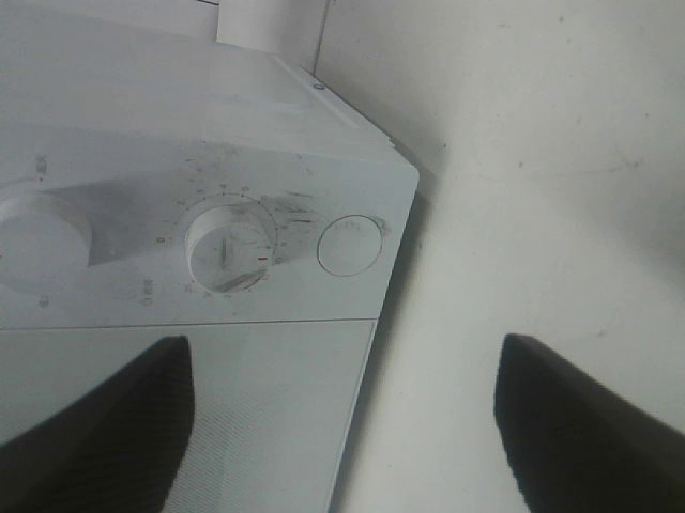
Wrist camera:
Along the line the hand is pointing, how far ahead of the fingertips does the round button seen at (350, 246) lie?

0.150 meters from the fingertips.

